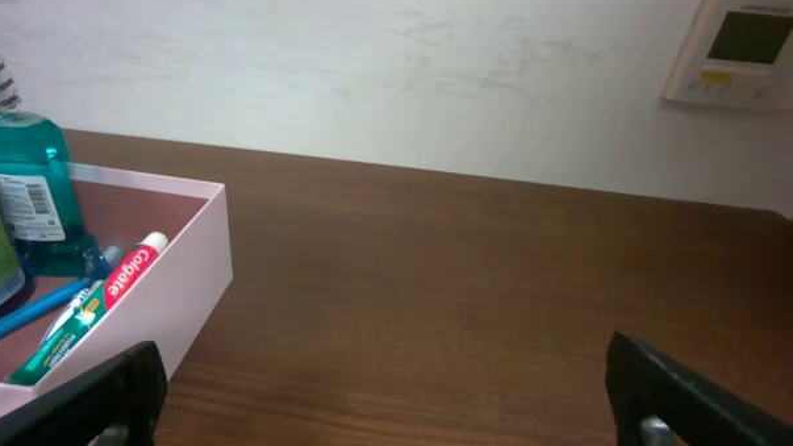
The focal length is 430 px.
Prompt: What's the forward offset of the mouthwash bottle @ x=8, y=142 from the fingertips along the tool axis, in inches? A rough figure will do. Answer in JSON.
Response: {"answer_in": 8}

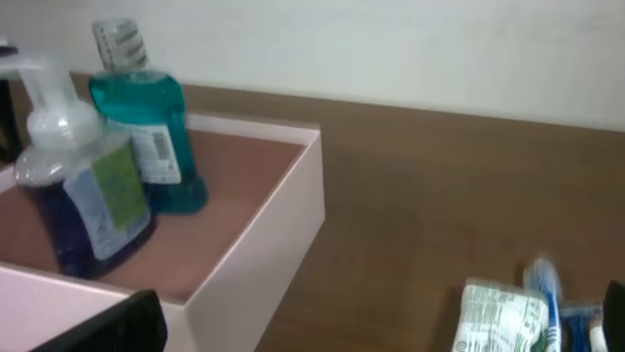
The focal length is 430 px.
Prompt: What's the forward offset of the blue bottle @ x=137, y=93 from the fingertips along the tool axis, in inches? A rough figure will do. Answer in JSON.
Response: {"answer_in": 10}

